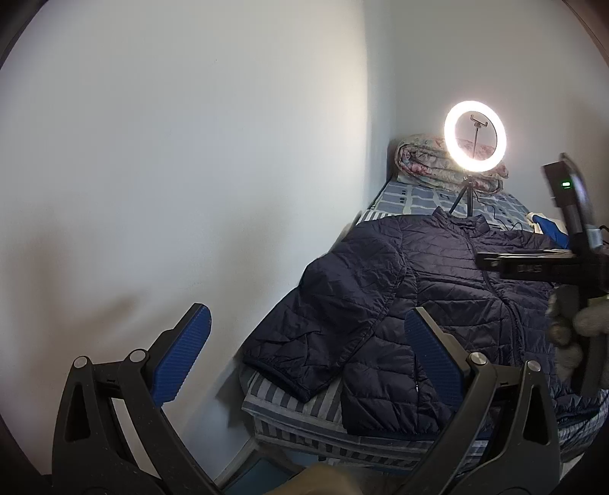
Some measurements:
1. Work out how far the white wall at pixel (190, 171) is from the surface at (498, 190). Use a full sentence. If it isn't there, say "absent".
A straight line from the white wall at pixel (190, 171) to the surface at (498, 190) would be 153.5 cm long.
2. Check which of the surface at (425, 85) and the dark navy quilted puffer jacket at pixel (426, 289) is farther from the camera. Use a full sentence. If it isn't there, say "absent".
Comparing the surface at (425, 85) with the dark navy quilted puffer jacket at pixel (426, 289), the object at greater depth is the surface at (425, 85).
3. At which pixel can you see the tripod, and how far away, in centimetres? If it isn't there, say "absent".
(475, 138), 64.6 cm
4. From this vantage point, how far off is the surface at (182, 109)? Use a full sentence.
From where the picture was taken, the surface at (182, 109) is about 15.3 cm away.
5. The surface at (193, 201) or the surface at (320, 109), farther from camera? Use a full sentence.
In terms of distance to the camera, between the surface at (193, 201) and the surface at (320, 109) the larger belongs to the surface at (320, 109).
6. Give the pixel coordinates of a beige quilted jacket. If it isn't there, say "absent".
absent
